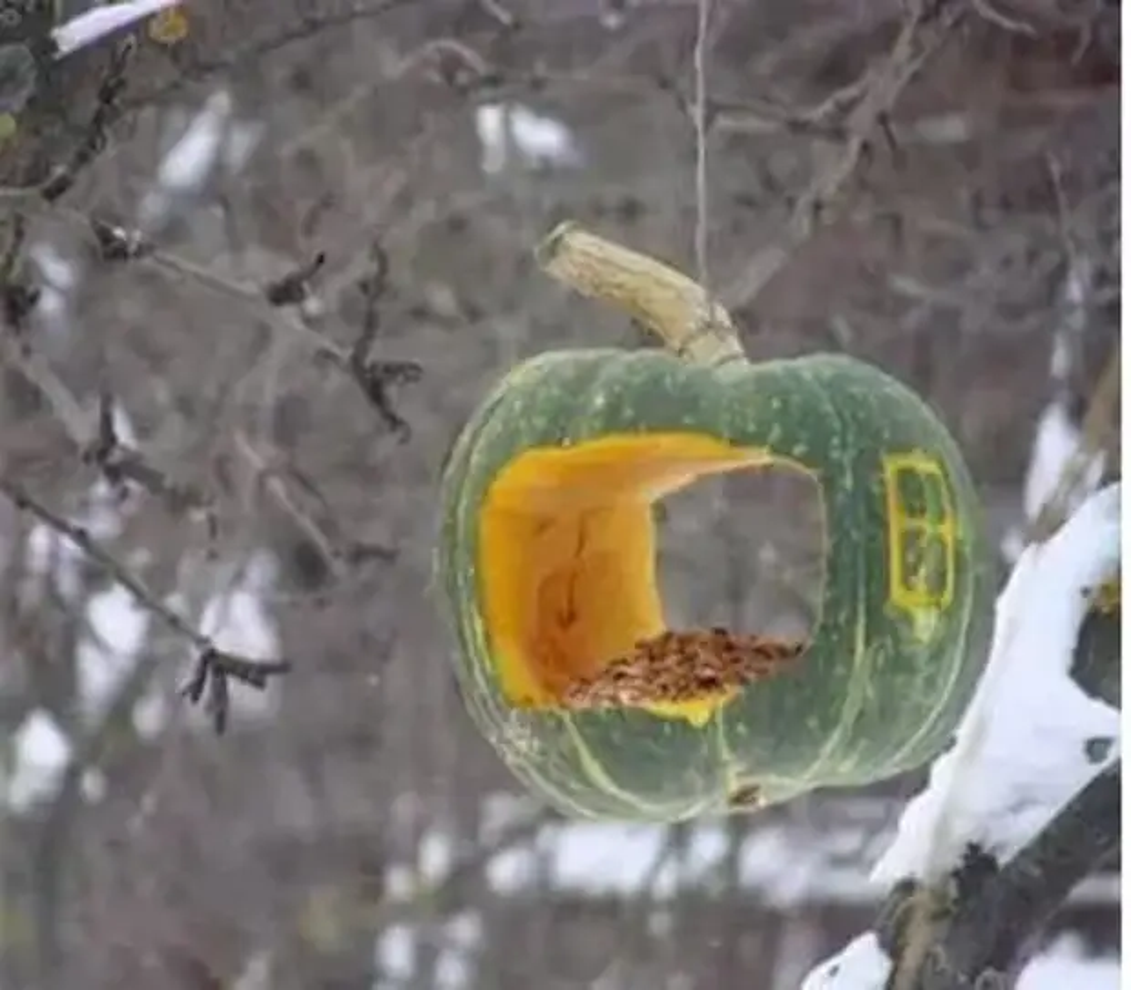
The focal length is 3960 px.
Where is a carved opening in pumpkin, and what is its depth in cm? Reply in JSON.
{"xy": [606, 580], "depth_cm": 146.2}
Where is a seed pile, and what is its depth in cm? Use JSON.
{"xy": [683, 668], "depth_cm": 139.9}
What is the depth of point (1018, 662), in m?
1.709
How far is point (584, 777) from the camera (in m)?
1.385
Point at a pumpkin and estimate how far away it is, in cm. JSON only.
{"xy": [602, 589], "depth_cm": 145.9}
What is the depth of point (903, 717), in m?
1.379
